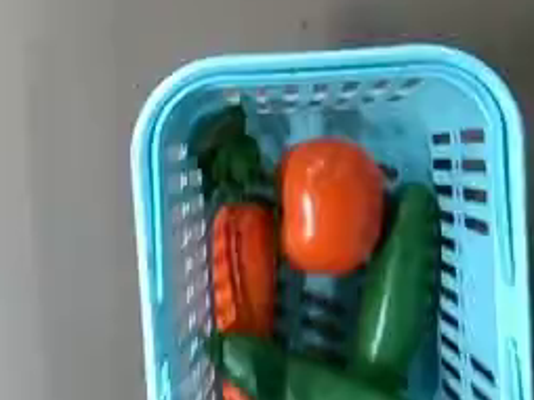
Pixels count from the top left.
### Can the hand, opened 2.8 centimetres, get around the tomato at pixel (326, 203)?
No

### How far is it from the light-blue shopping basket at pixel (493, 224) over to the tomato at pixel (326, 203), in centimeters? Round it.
10 centimetres

